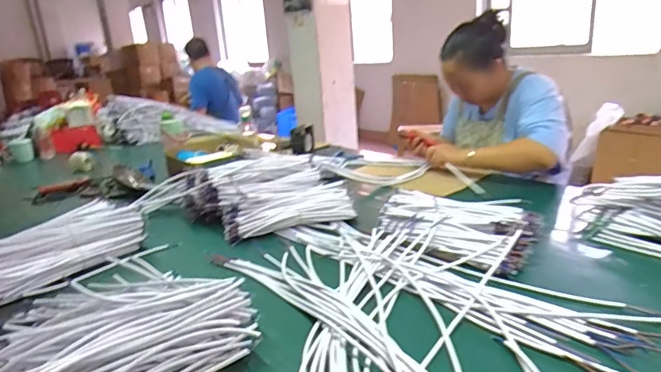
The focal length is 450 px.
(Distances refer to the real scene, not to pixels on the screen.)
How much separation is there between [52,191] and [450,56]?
1.431m

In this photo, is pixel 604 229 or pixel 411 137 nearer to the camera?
pixel 604 229

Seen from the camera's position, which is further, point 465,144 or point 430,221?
point 465,144

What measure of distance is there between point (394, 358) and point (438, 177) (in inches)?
33.20

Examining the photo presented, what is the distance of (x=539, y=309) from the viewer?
65.7 centimetres

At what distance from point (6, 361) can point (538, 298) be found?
72.4 centimetres

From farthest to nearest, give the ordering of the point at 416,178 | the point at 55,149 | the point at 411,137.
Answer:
the point at 55,149 → the point at 411,137 → the point at 416,178

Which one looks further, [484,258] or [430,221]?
[430,221]

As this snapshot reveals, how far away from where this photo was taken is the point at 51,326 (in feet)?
1.963

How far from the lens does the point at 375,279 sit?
30.44 inches

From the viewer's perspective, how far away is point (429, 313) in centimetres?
67.6

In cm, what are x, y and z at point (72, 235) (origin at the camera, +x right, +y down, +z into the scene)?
(-55.4, 10.7, 96.7)

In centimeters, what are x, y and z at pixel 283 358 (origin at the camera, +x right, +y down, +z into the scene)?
(-6.4, 23.5, 61.1)

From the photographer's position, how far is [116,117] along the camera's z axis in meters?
2.672

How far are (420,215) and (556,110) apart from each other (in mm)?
633

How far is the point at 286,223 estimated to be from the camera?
1.028 m

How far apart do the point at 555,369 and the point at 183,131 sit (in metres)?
1.517

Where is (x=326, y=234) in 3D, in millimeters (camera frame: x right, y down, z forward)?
(-10, 108, 990)

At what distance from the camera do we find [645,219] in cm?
89.1

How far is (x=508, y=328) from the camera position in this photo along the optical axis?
619mm

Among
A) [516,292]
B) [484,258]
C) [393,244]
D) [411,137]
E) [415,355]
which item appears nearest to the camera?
[415,355]

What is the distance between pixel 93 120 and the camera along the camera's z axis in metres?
2.607

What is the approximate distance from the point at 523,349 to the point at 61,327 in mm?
606
